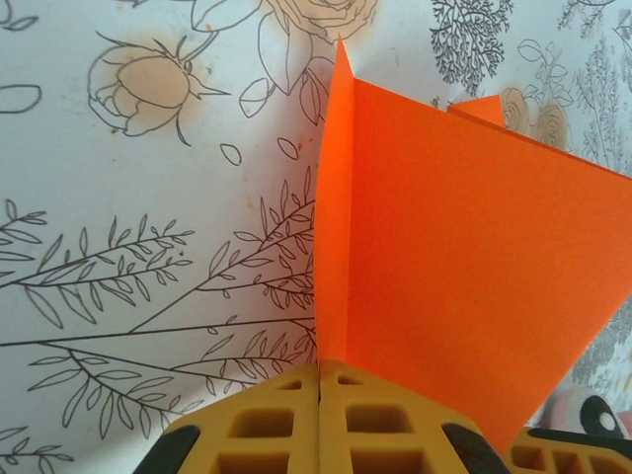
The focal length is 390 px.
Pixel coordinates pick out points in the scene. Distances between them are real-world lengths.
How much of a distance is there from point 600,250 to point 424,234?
4.0cm

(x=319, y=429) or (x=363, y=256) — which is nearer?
(x=319, y=429)

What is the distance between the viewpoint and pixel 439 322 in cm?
10.3

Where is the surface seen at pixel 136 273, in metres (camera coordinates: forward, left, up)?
(0.081, 0.037, -0.007)

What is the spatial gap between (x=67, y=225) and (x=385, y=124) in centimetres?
7.5

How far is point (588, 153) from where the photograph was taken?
21.9 centimetres

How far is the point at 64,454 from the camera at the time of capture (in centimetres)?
7.8

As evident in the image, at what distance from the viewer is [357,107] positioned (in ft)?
0.332

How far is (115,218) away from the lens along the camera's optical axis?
76 millimetres

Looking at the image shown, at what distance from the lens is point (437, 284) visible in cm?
10.2

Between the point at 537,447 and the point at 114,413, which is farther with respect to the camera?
the point at 537,447

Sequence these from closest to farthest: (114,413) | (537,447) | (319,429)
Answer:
(319,429), (114,413), (537,447)

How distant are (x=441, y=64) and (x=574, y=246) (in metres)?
0.072

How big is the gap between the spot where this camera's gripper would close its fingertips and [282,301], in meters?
0.023

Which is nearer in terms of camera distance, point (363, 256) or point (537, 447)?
point (363, 256)

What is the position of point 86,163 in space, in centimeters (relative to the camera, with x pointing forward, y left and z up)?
(7.2, 4.2, 1.4)

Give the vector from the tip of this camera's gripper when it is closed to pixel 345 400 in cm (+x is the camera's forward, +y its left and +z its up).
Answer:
(-2.2, -0.4, 0.5)

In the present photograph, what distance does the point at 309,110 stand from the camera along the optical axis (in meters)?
0.100

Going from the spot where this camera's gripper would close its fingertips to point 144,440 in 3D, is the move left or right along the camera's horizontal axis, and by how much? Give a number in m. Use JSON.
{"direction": "left", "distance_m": 0.040}

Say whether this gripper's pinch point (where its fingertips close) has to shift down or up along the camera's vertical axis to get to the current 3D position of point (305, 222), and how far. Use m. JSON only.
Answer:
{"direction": "up", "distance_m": 0.039}

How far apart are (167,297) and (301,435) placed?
0.142ft

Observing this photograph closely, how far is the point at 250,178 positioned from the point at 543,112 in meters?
0.155

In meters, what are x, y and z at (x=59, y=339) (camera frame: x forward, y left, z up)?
(0.074, 0.049, -0.020)

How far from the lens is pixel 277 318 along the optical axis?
0.106 m

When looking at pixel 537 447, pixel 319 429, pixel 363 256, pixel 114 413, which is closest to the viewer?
pixel 319 429

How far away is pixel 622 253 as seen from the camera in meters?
0.089

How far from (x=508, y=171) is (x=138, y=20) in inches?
3.41
